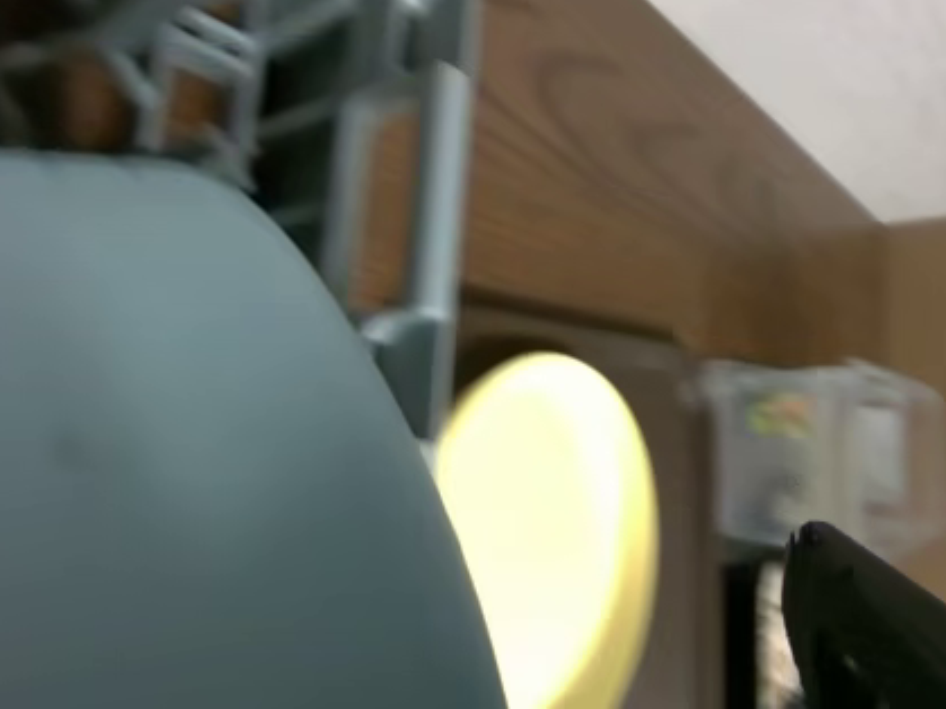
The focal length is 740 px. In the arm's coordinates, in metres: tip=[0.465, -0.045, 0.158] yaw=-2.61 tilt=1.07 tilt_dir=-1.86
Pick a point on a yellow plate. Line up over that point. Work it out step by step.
Yellow plate: at (540, 468)
Where the gripper would land: (23, 494)
Offset right in the picture ≈ 0.223 m
Offset up in the picture ≈ 0.002 m
Picture right, in the arm's axes = (cos(yaw), sin(yaw)) = (cos(-2.61), sin(-2.61)) = (-0.862, -0.507)
Picture up, in the arm's axes = (-sin(yaw), cos(yaw)) = (0.507, -0.862)
Move = offset right × picture right + offset up × picture up = 0.223 × (-0.862, -0.507) + 0.002 × (0.507, -0.862) = (-0.191, -0.115) m
New position = tip + move = (0.465, -0.045) + (-0.191, -0.115) = (0.274, -0.160) m
Distance to move = √((-0.191)² + (-0.115)²) = 0.223 m
Lined up already (within 0.02 m)? 0.223 ≥ 0.02, so no
